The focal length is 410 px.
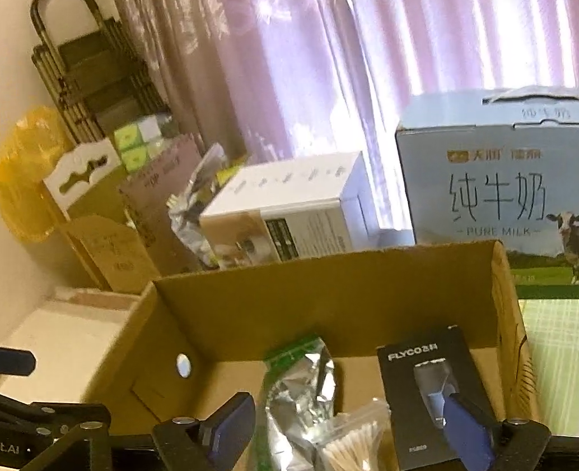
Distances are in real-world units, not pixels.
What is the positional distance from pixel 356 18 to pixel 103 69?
1102mm

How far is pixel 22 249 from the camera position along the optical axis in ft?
4.72

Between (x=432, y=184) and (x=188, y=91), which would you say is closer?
(x=432, y=184)

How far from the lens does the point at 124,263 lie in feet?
3.88

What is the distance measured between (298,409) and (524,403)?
0.655ft

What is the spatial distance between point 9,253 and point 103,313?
0.58 metres

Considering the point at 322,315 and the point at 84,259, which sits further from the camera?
the point at 84,259

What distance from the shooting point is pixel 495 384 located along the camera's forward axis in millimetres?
321

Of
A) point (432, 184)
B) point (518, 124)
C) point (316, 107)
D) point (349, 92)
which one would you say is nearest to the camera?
point (518, 124)

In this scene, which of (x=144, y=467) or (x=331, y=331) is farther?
(x=331, y=331)

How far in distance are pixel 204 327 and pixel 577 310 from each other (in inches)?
15.56

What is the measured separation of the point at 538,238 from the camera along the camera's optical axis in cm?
34.8

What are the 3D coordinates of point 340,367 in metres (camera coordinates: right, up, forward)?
(0.049, -0.131, 0.400)

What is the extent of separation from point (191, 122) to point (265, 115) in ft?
1.31

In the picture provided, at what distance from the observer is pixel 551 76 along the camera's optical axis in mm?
996

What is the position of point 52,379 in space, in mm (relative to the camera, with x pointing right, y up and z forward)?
(-714, -386, 1043)

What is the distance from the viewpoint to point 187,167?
4.281 feet

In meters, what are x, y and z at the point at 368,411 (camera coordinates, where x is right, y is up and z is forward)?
(0.059, -0.134, 0.297)

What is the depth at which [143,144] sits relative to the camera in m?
1.33

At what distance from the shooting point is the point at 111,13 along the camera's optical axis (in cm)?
164.3

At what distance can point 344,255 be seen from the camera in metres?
0.34

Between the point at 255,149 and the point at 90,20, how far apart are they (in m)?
1.04

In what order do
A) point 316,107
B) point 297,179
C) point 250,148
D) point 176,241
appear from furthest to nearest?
point 250,148 → point 316,107 → point 176,241 → point 297,179
